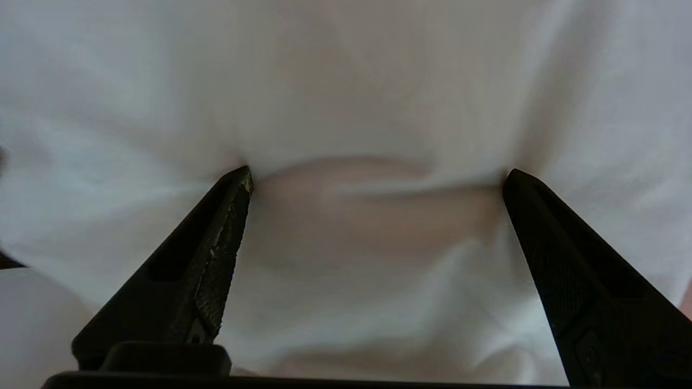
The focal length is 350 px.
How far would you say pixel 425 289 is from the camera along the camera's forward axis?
5.21 inches

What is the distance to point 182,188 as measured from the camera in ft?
0.43

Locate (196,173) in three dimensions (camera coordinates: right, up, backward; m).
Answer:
(-0.055, 0.009, -0.126)

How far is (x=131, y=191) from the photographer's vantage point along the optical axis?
0.427ft

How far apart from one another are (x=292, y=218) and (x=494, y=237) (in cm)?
7.3

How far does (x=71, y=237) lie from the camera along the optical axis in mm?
134

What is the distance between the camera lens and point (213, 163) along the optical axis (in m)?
0.12

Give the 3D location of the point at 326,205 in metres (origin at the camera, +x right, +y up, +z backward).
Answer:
(-0.008, -0.002, -0.124)

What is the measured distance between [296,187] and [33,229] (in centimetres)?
10.2

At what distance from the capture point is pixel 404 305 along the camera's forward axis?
0.14 meters

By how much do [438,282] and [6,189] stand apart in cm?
16.0

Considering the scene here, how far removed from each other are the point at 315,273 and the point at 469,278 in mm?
57

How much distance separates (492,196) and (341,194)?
0.173 feet

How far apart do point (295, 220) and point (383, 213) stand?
32 millimetres

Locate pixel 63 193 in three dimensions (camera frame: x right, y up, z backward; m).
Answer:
(-0.104, 0.002, -0.127)

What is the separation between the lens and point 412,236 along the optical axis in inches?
5.00

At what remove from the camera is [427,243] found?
0.13 meters

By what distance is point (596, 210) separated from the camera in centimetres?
12.1
